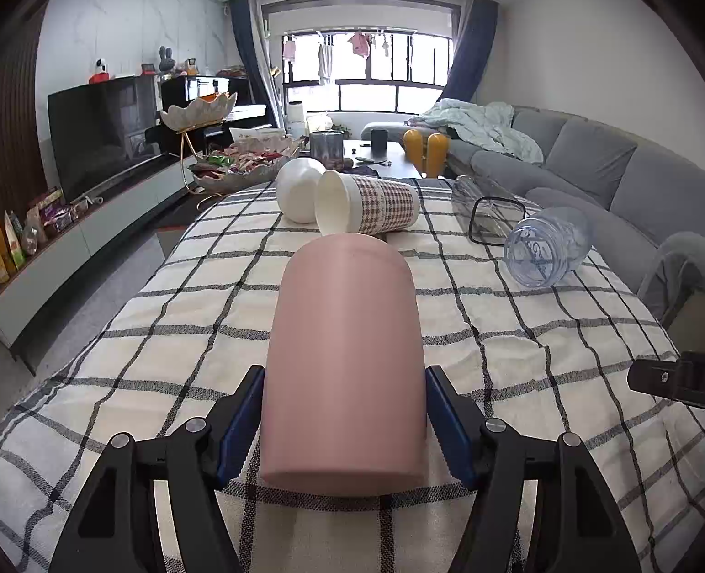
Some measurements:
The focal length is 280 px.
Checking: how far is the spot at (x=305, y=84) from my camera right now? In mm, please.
3721
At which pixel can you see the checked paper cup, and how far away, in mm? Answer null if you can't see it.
(x=371, y=205), 248 millimetres
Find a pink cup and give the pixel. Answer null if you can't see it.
(x=344, y=368)
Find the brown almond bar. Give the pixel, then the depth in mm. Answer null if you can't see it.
null
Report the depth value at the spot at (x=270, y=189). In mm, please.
426
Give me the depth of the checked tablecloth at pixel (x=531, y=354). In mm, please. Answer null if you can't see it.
165
